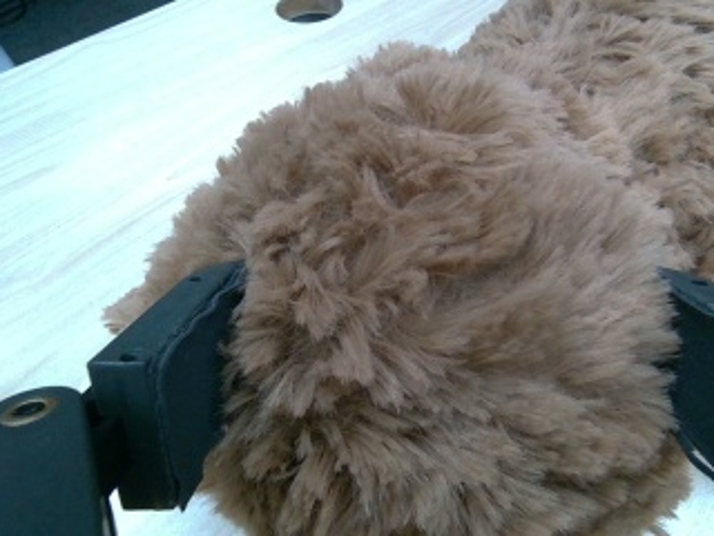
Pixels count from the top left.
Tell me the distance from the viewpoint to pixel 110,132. 290 mm
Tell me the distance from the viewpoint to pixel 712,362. 68 mm
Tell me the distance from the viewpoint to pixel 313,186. 77 mm
